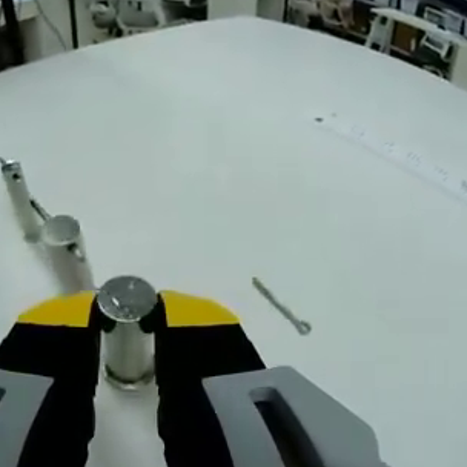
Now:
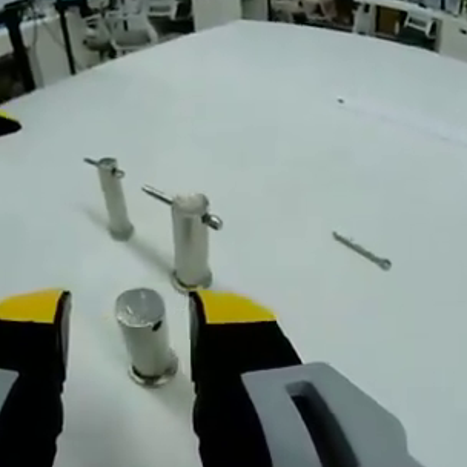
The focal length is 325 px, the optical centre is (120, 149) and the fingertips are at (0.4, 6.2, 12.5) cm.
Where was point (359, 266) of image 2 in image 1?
[275, 325]
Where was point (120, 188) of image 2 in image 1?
[23, 192]
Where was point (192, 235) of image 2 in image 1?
[69, 259]
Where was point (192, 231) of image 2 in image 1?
[66, 255]
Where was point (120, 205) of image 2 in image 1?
[26, 208]
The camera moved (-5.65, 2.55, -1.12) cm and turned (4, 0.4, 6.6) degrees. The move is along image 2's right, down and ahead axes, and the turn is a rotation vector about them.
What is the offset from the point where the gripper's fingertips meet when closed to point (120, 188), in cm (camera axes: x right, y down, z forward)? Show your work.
In image 1: (23, 192)
Lens distortion: small
With the camera's turn undone = (23, 192) rotated by (-4, -0.4, -6.6) degrees = (26, 227)
Shift in x = 26 - 120 = -94 px
Pixels from centre = 26 - 120 = -94 px
Depth = (focal length * move right - pixels from centre * move ahead) / shift = (325 * (-5.65) - (-94) * (-1.12)) / (-94) = (-1836.25 - 105.28) / (-94) = -1941.53 / (-94) = 20.7 cm
Right of the camera = (x - centre x) * depth / focal length = (120 - 120) * 20.7 / 325 = 0.0 cm
Down from the camera = (y - centre y) * depth / focal length = (188 - 149) * 20.7 / 325 = 2.5 cm
Offset = (right, down, depth) - fingertips = (0.0, 2.5, 20.7) - (0.4, 6.2, 12.5) = (-0.4, -3.7, 8.2) cm
Between the fingers? no
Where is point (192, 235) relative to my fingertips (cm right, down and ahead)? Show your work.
In image 1: (69, 259)
Lens distortion: small
With the camera's turn undone = (69, 259) rotated by (-4, -0.4, -6.6) degrees = (80, 291)
Shift in x = 80 - 192 = -112 px
Pixels from centre = 80 - 120 = -40 px
Depth = (focal length * move right - pixels from centre * move ahead) / shift = (325 * (-5.65) - (-40) * (-1.12)) / (-112) = (-1836.25 - 44.8) / (-112) = -1881.05 / (-112) = 16.8 cm
Right of the camera ≈ 3.9 cm
Down from the camera ≈ 4.6 cm
Offset = (right, down, depth) - fingertips = (3.9, 4.6, 16.8) - (0.4, 6.2, 12.5) = (3.5, -1.6, 4.3) cm
Between the fingers? no
